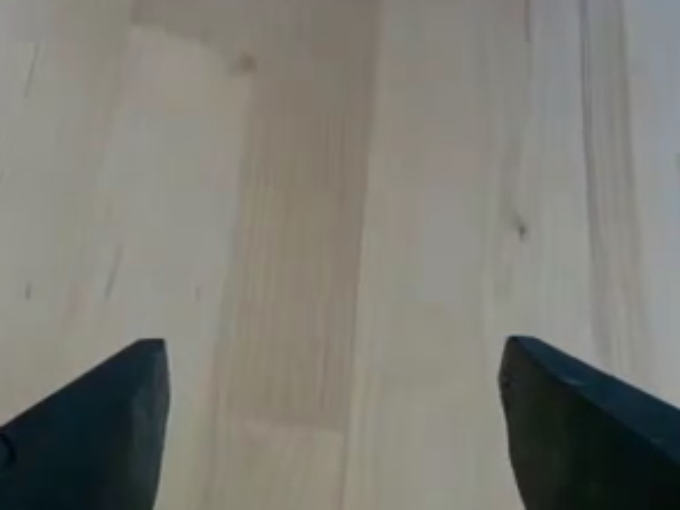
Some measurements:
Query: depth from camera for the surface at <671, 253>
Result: 31.5 cm.
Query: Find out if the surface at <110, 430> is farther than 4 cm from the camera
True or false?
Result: True.
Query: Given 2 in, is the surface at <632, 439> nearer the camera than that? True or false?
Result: False.
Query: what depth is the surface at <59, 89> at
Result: About 23.3 cm from the camera.
